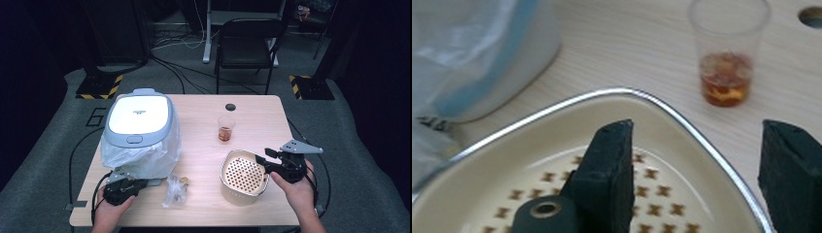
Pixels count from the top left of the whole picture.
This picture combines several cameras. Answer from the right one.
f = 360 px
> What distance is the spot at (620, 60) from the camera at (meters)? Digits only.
0.421
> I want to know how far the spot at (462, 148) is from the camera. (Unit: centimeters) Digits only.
37.1
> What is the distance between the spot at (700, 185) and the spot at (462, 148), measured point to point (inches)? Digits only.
9.3
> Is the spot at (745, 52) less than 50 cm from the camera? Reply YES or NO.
YES.
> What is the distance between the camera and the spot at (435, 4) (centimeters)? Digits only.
30.1
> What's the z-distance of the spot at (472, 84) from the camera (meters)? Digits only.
0.349
